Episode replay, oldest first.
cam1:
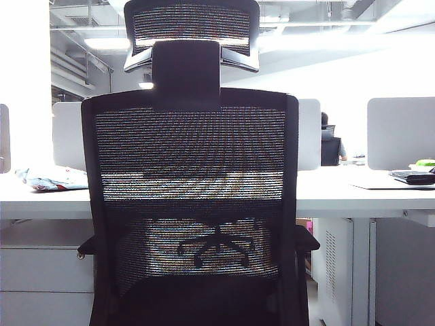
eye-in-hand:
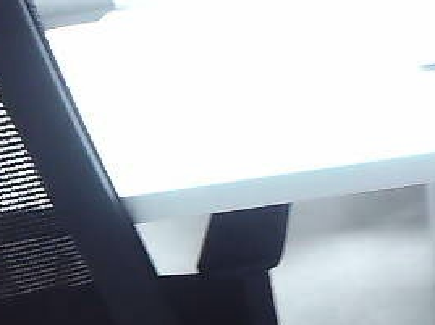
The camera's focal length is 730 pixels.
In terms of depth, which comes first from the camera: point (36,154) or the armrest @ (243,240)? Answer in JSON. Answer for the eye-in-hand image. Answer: {"estimate": "point (36,154)"}
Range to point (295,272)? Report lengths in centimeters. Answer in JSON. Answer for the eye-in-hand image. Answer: {"estimate_cm": 173.7}
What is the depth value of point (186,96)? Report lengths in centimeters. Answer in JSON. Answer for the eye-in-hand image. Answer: {"estimate_cm": 72.3}
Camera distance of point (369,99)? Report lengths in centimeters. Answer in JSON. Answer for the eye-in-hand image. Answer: {"estimate_cm": 61.5}
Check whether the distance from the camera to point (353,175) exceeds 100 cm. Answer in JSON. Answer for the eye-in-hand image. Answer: {"estimate": false}
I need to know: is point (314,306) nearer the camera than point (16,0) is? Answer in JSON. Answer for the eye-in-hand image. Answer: {"estimate": false}
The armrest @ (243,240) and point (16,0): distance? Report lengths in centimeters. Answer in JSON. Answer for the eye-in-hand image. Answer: {"estimate_cm": 35.1}
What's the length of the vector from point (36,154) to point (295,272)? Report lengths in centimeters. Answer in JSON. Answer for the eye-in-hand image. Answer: {"estimate_cm": 131.8}
